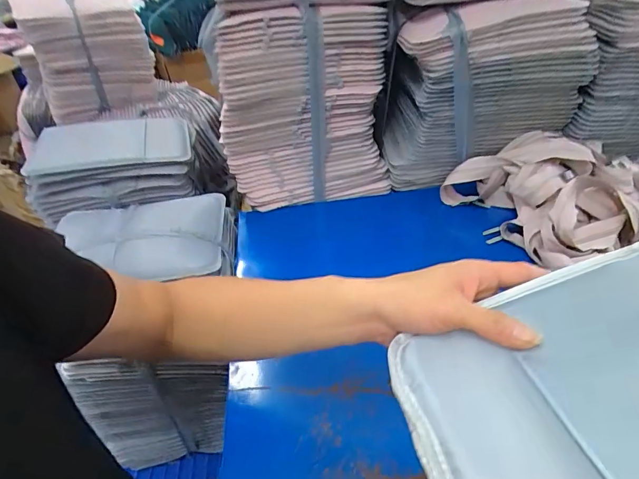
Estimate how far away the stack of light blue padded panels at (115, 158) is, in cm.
80.4
